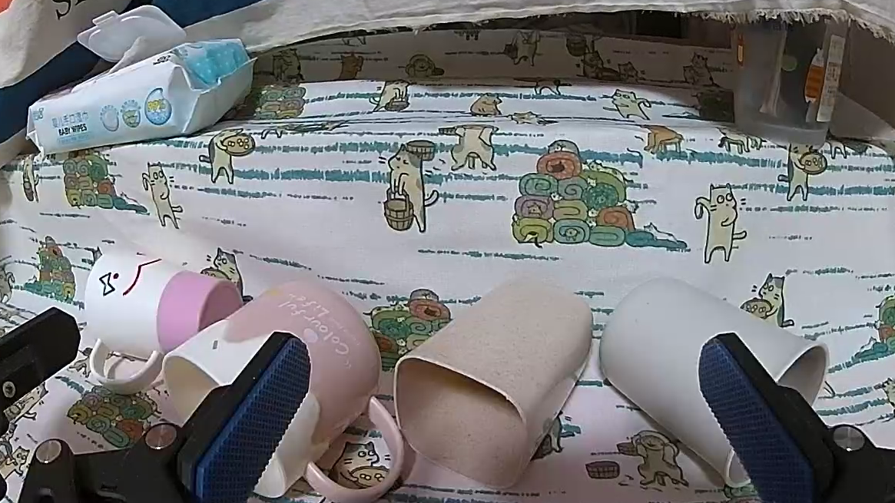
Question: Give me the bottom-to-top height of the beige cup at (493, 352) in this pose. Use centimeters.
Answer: 6.9 cm.

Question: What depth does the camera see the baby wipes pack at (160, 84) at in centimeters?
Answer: 25.8 cm.

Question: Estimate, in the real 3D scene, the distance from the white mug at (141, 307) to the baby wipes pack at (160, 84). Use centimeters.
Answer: 15.2 cm.

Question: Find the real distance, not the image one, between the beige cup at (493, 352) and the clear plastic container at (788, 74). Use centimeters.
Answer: 24.6 cm.

